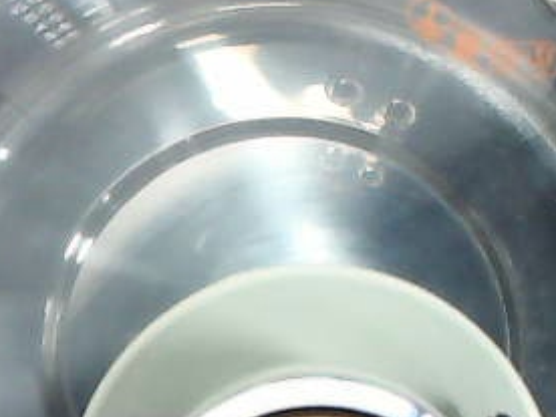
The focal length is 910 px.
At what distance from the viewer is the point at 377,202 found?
0.270 metres

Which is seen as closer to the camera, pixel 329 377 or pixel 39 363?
pixel 329 377

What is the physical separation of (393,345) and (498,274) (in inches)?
5.77

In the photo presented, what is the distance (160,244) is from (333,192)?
2.08 inches

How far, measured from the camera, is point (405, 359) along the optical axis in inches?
5.16

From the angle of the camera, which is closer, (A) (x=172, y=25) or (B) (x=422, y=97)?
(A) (x=172, y=25)

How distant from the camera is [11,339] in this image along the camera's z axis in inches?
10.05

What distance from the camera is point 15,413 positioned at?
0.258 m

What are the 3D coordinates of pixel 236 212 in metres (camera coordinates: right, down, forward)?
(-0.012, 0.001, 0.269)

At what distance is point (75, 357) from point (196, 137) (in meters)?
0.072

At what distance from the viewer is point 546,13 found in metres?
0.186

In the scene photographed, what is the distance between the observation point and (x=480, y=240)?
271mm

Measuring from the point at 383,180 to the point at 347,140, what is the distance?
0.017 metres

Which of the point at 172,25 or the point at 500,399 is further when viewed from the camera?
the point at 172,25

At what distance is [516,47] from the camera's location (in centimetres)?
20.2

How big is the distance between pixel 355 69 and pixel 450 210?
0.055m

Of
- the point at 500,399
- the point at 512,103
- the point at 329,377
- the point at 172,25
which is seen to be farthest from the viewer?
the point at 512,103

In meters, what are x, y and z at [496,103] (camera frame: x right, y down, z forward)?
(0.061, -0.029, 0.251)

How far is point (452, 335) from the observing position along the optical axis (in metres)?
0.159

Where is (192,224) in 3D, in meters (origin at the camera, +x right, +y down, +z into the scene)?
(-0.025, 0.005, 0.268)

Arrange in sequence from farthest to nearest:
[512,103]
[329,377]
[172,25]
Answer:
[512,103] → [172,25] → [329,377]

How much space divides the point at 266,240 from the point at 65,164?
63 millimetres

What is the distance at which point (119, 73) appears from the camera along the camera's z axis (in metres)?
0.223
